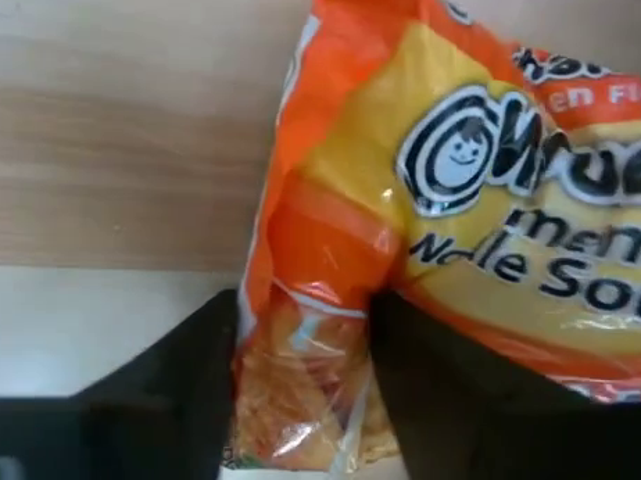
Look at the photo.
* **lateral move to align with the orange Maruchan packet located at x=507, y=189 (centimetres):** 4.1 to the right
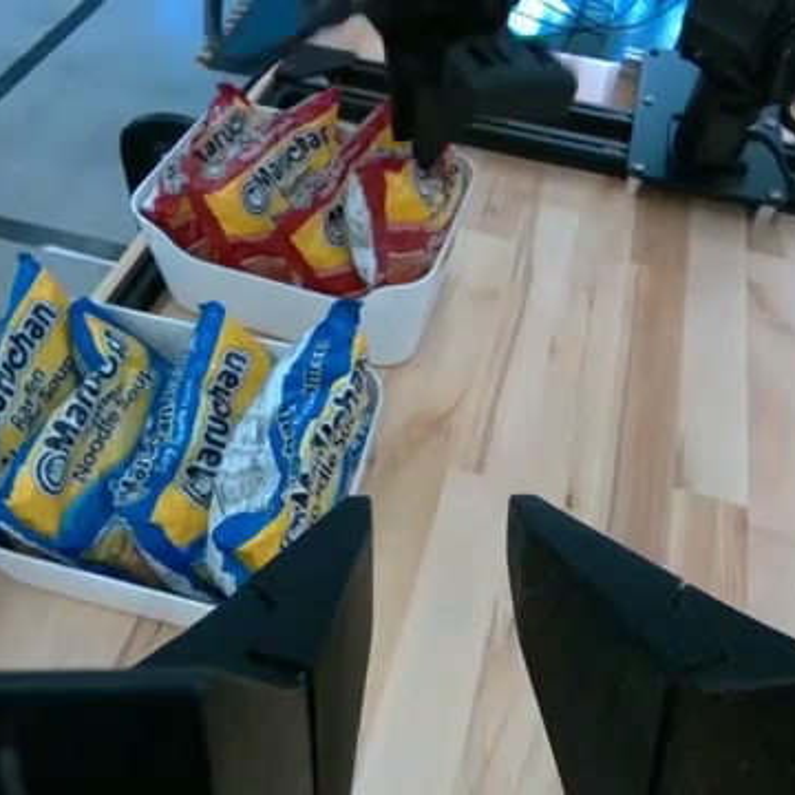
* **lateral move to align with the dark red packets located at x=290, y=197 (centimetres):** 6.4 to the left
